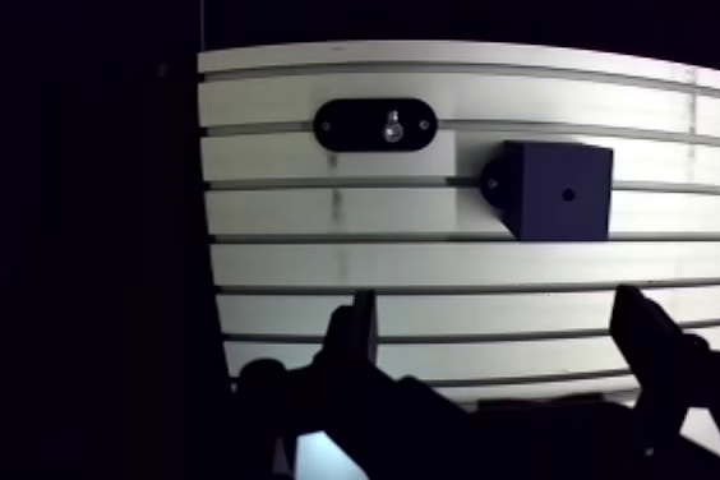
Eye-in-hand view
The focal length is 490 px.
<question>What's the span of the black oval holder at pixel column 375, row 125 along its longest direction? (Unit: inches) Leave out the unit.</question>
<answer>4.2</answer>
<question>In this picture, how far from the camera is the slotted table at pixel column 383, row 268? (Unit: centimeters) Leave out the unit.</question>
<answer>44.5</answer>
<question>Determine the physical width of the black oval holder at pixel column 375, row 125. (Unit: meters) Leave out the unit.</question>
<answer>0.045</answer>
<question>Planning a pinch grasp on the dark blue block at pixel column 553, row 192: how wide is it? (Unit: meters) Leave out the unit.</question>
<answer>0.075</answer>
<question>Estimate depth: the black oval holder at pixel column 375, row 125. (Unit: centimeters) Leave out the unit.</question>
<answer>40.1</answer>
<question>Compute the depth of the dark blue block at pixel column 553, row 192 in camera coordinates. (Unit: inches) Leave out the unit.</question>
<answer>14.1</answer>
